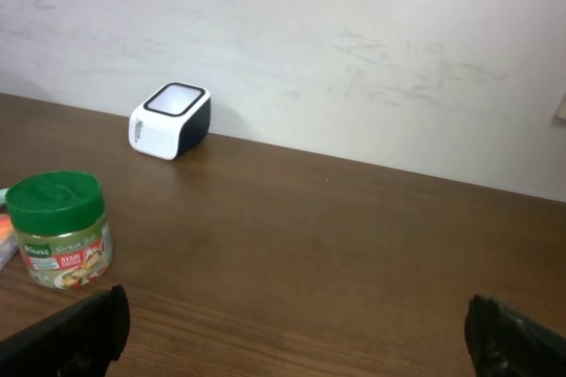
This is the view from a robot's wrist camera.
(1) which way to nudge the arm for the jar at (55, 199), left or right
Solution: The answer is left.
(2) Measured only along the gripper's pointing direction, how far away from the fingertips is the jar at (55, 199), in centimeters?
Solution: I'd say 16.6 cm.
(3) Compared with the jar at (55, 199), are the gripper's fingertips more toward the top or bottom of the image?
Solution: The gripper's fingertips are closer to the bottom edge than the jar at (55, 199).
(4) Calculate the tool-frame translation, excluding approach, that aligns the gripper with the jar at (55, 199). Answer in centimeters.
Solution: Move 18.6 cm to the left and 4.9 cm down.
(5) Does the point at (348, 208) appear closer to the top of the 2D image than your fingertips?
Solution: Yes.
